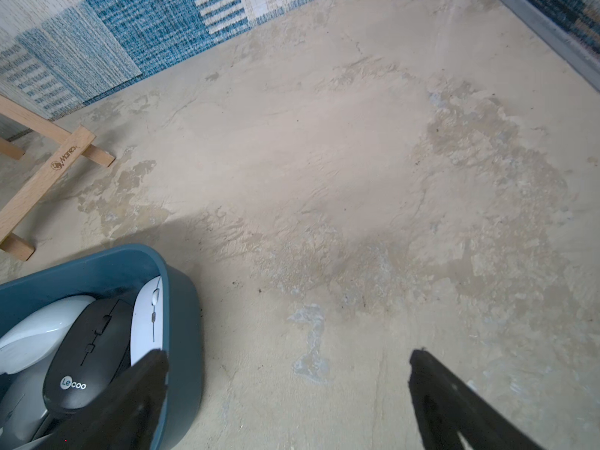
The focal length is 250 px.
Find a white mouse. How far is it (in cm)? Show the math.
Pixel: (33, 338)
Endpoints: (24, 319), (49, 354)
Span in the image = √((49 − 24)² + (354 − 319)²) = 43 px
Real span ≈ 4.3 cm
Distance = focal length × real span ÷ span in the image = 250 × 4.3 ÷ 43 = 25.0 cm
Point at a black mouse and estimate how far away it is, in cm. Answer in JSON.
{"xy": [91, 358], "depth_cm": 22.6}
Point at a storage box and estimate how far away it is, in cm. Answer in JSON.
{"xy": [113, 272], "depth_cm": 25.2}
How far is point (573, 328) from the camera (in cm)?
17.8
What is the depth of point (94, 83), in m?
0.46
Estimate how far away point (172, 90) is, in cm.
40.2
